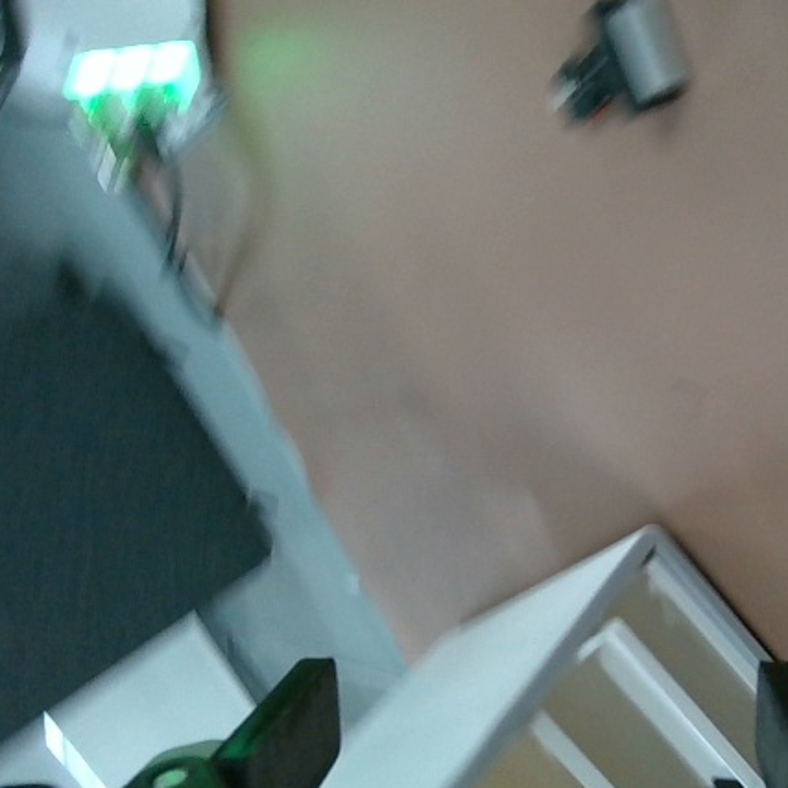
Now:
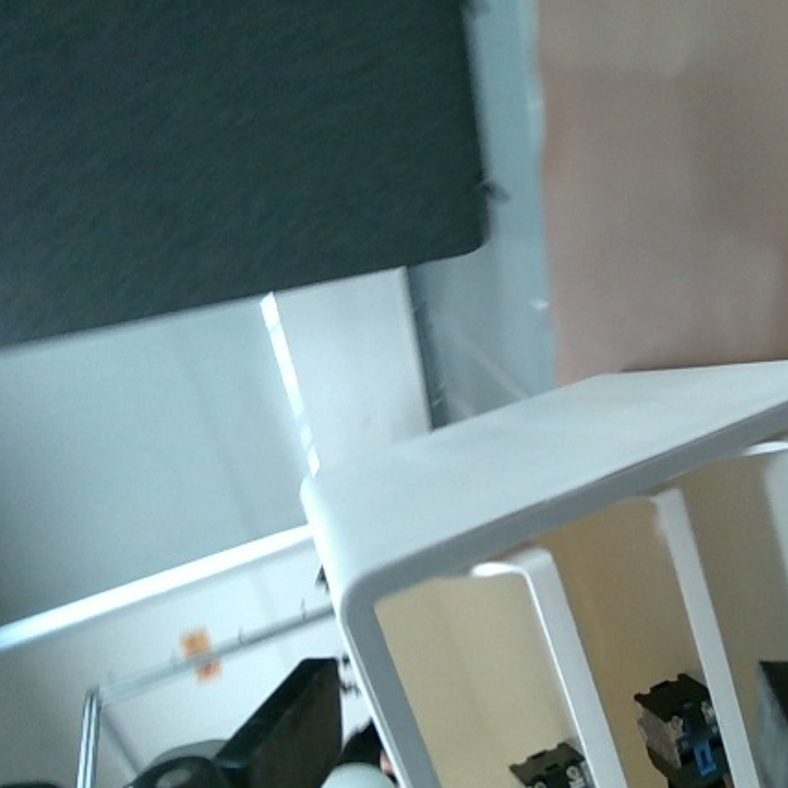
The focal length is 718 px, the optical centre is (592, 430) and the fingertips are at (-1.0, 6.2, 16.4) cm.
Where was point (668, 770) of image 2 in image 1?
out of view
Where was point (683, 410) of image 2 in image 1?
[521, 646]
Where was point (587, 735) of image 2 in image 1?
out of view
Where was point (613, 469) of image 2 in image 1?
[491, 722]
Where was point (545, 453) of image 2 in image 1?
[435, 737]
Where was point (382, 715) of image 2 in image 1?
out of view
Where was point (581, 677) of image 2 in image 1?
out of view
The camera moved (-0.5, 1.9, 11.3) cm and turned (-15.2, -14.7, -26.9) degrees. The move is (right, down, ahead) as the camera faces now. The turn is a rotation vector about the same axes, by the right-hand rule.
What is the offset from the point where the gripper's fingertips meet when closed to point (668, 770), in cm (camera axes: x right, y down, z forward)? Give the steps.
Match in image 1: out of view, so can't triangulate
Estimated depth ≈ 34.2 cm
Right of the camera = (x - centre x) * depth / focal length = (668 - 592) * 34.2 / 718 = 3.6 cm
Down from the camera = (y - centre y) * depth / focal length = (770 - 430) * 34.2 / 718 = 16.2 cm
Offset = (right, down, depth) - fingertips = (3.6, 16.2, 34.2) - (-1.0, 6.2, 16.4) = (4.6, 10.0, 17.8) cm
Is that point where the fingertips would close? no
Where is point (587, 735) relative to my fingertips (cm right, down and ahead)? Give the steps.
Match in image 1: out of view, so can't triangulate
Estimated depth ≈ 27.5 cm
Right of the camera = (x - centre x) * depth / focal length = (587 - 592) * 27.5 / 718 = -0.2 cm
Down from the camera = (y - centre y) * depth / focal length = (735 - 430) * 27.5 / 718 = 11.7 cm
Offset = (right, down, depth) - fingertips = (-0.2, 11.7, 27.5) - (-1.0, 6.2, 16.4) = (0.8, 5.5, 11.1) cm
Is that point where the fingertips would close? no
